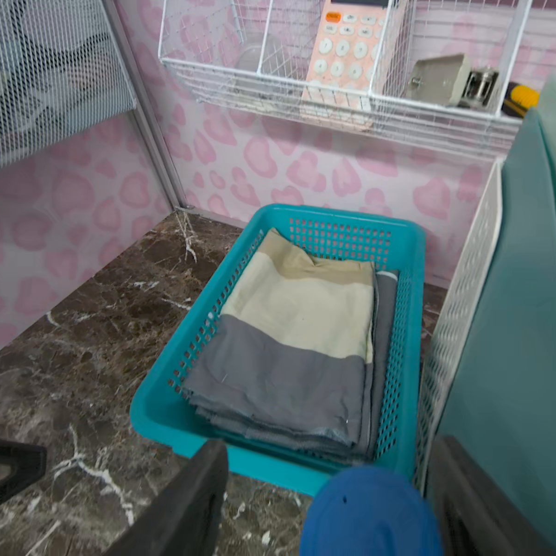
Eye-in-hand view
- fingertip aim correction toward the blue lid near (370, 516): 2.2 centimetres to the right, then 7.7 centimetres down.
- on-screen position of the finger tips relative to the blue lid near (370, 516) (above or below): Above.
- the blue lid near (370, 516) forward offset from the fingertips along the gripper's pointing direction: 2.5 centimetres.
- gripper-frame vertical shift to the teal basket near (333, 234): 7.9 centimetres down.
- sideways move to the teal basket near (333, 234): 1.1 centimetres to the right.
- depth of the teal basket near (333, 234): 50.9 centimetres.
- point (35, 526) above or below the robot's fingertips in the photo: Below.
